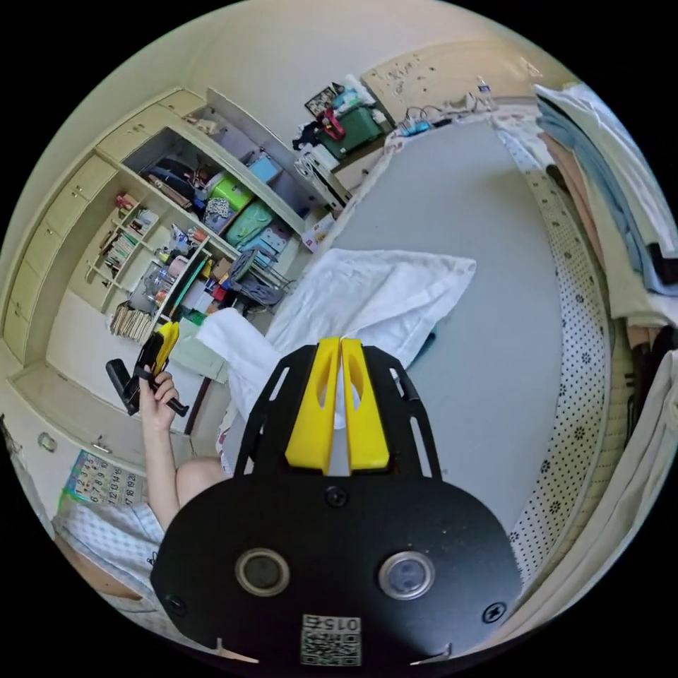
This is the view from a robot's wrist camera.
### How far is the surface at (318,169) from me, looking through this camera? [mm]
1660 mm

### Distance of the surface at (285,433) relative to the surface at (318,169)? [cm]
254.4 cm

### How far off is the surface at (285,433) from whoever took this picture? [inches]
2.7 in

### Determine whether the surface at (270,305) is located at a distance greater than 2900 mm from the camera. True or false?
false

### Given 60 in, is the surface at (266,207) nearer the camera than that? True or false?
false

